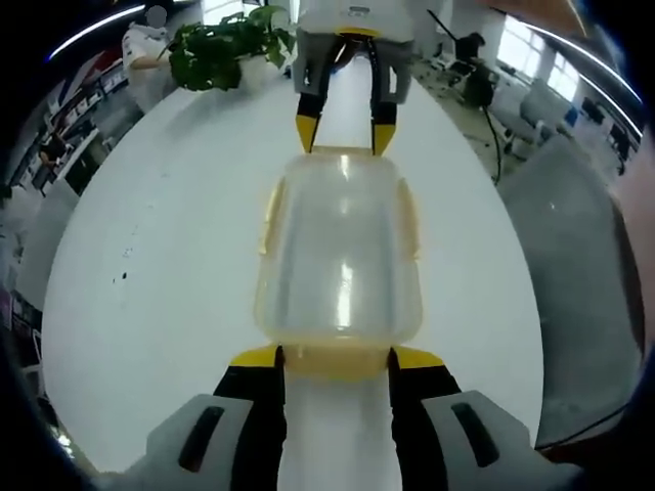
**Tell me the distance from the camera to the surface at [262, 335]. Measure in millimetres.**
Approx. 185 millimeters.

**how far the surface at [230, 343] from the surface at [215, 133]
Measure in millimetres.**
Approx. 411 millimeters.

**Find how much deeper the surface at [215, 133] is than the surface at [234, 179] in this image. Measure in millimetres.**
Approx. 78 millimeters.

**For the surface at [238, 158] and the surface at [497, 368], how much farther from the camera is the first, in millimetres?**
Approx. 155 millimeters.

